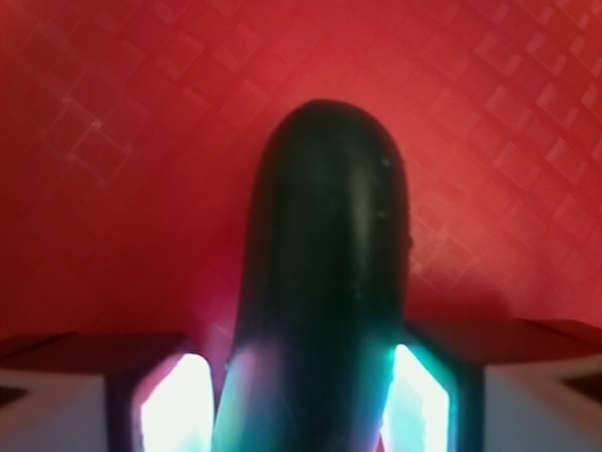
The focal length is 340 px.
The distance from the camera to the surface at column 50, row 272 comes out to 76mm.
The surface at column 115, row 245 is at a depth of 77mm.
From the lens, the surface at column 138, row 283 is about 78mm away.
The camera depth at the surface at column 83, row 173 is 76mm.
The surface at column 24, row 201 is at a depth of 75mm.
In the real scene, the surface at column 115, row 245 and the surface at column 83, row 173 are separated by 19mm, point to point.
The distance between the lens and the surface at column 154, row 276 is 78mm.
The surface at column 12, row 307 sits 75mm from the camera.
